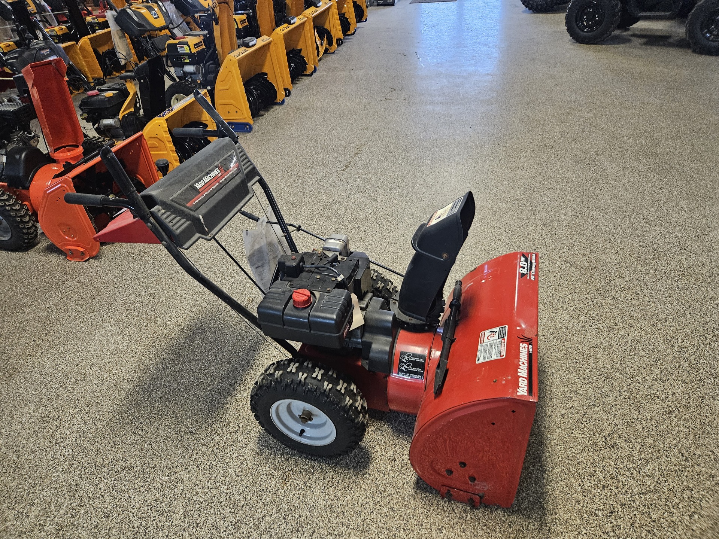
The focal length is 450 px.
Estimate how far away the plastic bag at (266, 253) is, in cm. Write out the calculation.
Endpoints: (243, 231), (268, 289)
Physical size ≈ 20.8 cm
Size in pixels = √((268 - 243)² + (289 - 231)²) = 63 px
Distance from the camera = focal length × physical size / size in pixels = 450 × 20.8 / 63 = 148.6 cm
